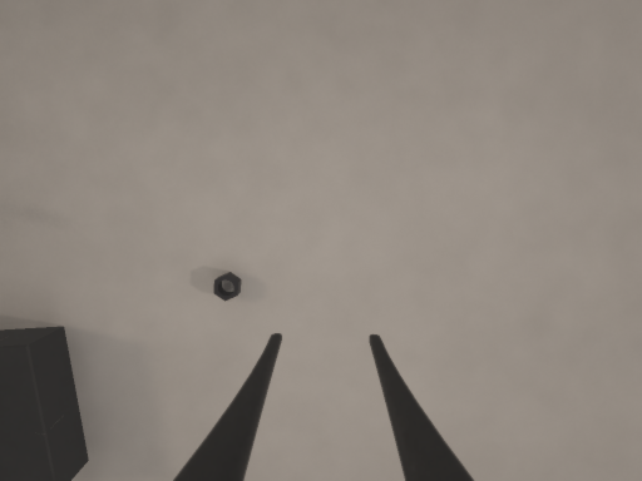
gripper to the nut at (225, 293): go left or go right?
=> left
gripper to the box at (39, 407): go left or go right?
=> left
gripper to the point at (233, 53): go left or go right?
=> left
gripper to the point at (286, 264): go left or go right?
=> left
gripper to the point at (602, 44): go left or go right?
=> right
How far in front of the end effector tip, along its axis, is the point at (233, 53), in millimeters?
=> 67 mm forward.
